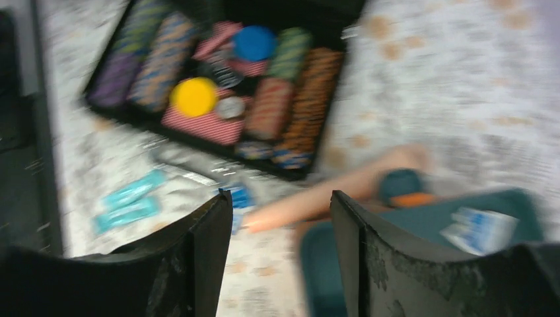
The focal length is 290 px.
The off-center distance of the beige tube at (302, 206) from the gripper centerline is 2.3 centimeters right.
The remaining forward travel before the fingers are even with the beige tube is 9.2 centimeters.
